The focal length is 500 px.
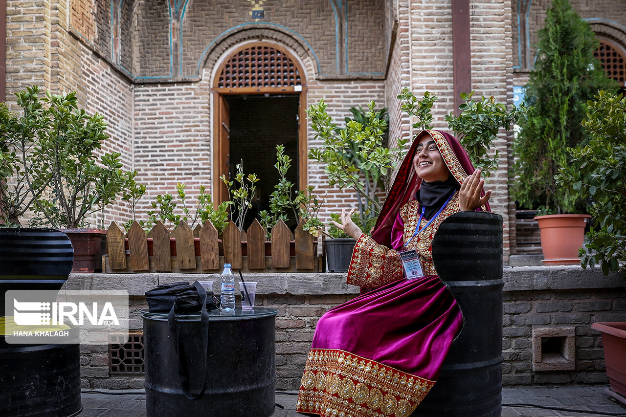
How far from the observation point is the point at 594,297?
4.08 meters

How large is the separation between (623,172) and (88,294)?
164 inches

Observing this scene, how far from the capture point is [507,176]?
6242mm

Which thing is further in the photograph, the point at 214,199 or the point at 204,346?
the point at 214,199

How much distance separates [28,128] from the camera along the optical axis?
471 centimetres

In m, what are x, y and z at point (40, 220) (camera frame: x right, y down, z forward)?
(-2.96, 0.13, 5.45)

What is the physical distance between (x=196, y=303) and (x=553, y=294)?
2882mm

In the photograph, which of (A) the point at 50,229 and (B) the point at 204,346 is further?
(A) the point at 50,229

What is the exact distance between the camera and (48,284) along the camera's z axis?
3.02m

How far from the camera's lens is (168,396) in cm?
270

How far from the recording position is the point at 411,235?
2867 millimetres

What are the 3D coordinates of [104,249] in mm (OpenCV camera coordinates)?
(-1848, 360, 4434)

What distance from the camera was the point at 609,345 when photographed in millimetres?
3596

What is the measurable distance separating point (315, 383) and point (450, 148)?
1.44m

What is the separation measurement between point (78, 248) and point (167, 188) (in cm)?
481

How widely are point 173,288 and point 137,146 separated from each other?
22.2 ft

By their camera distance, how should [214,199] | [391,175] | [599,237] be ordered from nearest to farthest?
[599,237], [391,175], [214,199]

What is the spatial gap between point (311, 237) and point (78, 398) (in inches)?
80.2

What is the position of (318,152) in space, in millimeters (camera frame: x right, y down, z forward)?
(47, -512, 4598)

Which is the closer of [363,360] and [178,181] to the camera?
[363,360]

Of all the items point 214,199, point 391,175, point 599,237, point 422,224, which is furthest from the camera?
point 214,199

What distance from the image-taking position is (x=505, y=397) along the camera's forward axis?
146 inches

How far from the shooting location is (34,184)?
4965 millimetres
